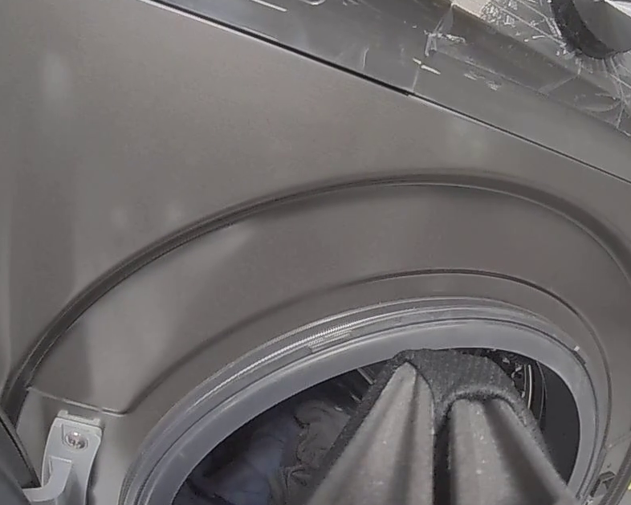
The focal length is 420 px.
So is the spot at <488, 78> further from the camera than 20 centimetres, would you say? No
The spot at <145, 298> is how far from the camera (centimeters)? 17.7 centimetres
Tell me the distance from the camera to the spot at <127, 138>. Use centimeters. 14.8 centimetres
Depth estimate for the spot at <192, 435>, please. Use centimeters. 19.5 centimetres
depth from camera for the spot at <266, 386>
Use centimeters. 19.3 centimetres
